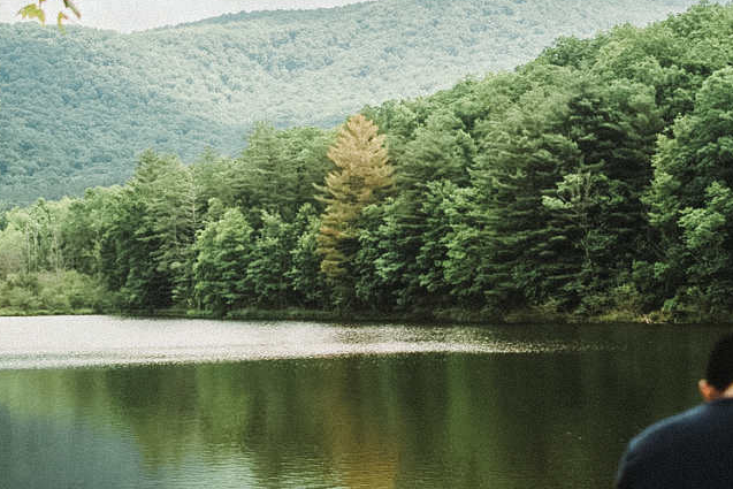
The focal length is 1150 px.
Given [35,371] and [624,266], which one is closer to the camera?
[35,371]

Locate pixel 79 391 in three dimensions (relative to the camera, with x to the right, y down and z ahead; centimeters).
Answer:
(-802, 413, 3296)

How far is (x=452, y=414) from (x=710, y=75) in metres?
34.2

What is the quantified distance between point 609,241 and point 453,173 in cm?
1599

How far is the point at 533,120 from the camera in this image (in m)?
60.3

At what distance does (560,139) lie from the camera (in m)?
58.3

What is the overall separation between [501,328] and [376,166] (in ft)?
72.4

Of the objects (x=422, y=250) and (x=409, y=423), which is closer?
(x=409, y=423)

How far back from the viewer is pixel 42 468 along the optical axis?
21.3 meters

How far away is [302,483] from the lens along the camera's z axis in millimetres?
18336

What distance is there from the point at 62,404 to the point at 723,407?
29.0m

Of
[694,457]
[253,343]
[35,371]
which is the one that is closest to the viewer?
[694,457]

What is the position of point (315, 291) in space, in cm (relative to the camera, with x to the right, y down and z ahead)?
(-336, 315, 7730)

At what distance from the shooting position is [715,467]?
2.89 m

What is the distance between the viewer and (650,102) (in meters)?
57.1

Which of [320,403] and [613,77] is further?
[613,77]

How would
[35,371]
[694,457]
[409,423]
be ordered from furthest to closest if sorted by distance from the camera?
1. [35,371]
2. [409,423]
3. [694,457]

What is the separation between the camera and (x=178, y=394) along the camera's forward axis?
31.1 m

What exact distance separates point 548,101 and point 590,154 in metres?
3.68

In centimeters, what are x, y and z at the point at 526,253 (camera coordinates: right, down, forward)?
(842, 49, 6010)

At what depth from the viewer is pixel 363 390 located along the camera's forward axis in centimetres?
2982

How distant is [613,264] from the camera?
56992 millimetres

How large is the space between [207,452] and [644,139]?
4024cm
